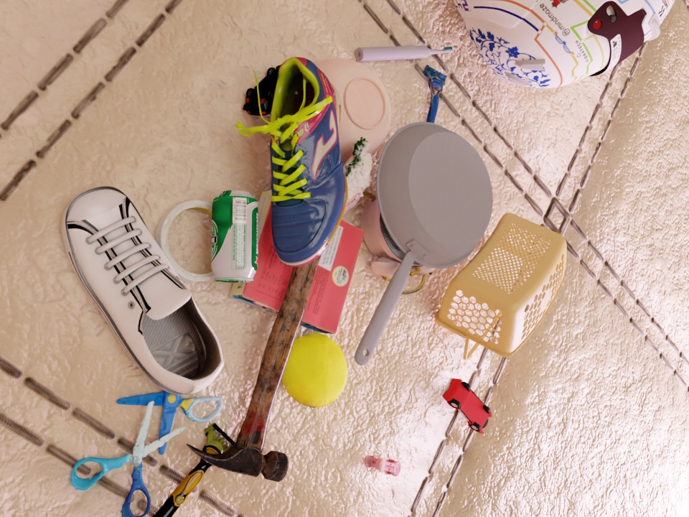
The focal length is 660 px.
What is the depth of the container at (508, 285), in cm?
96.2
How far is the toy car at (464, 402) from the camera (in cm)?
97.1
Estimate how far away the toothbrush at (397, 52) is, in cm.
96.3
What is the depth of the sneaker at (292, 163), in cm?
75.0
